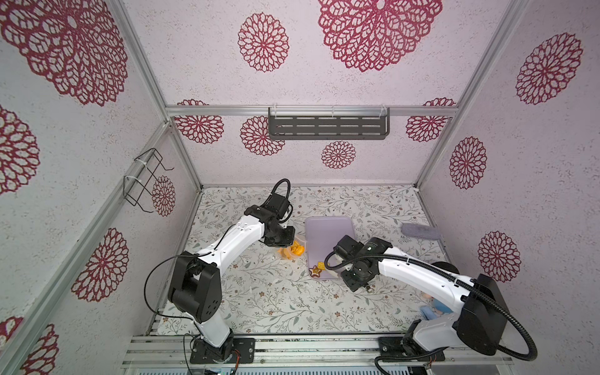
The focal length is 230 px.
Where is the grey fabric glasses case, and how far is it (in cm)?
(417, 230), 102.0 cm
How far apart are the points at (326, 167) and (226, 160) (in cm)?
50.7
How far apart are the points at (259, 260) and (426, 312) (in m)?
0.645
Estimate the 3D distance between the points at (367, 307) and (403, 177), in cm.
73.8
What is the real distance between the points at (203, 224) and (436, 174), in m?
1.155
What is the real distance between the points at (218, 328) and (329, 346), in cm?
39.3
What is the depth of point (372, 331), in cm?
79.9
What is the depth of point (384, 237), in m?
1.040
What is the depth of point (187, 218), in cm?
116.6
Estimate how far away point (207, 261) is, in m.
0.474
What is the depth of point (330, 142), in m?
1.100
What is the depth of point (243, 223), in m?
0.582
